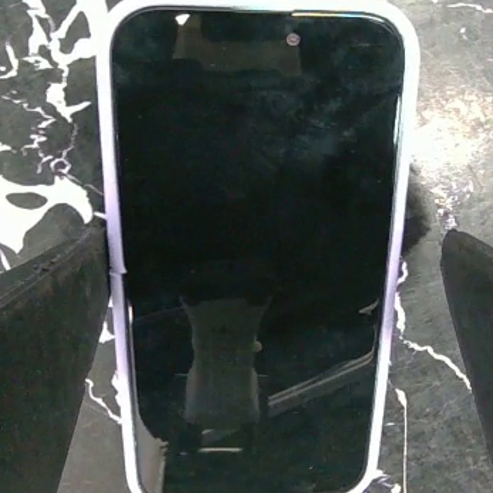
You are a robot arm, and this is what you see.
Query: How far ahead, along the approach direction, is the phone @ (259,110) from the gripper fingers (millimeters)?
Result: 16 millimeters.
